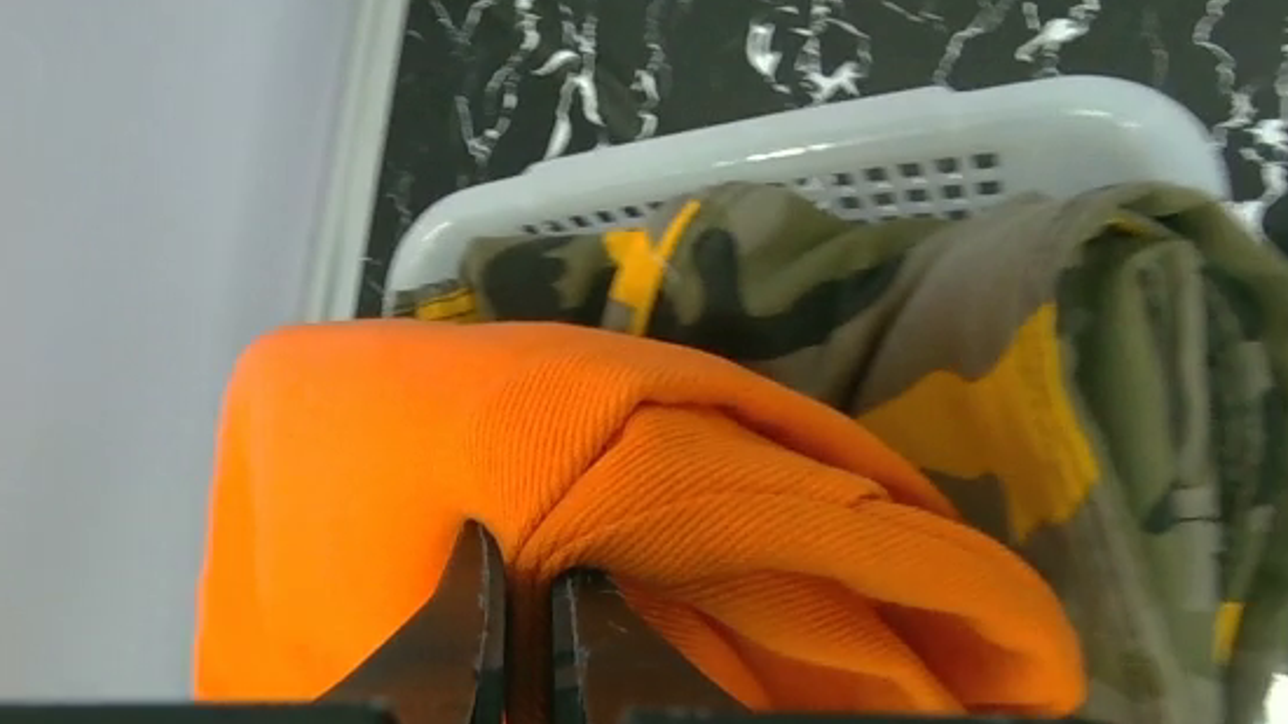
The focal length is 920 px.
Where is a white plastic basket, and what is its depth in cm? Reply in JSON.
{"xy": [855, 148], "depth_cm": 27.2}
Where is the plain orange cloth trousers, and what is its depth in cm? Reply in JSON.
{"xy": [598, 455], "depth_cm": 12.2}
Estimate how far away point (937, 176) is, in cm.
27.6
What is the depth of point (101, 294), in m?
0.470
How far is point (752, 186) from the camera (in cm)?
28.0
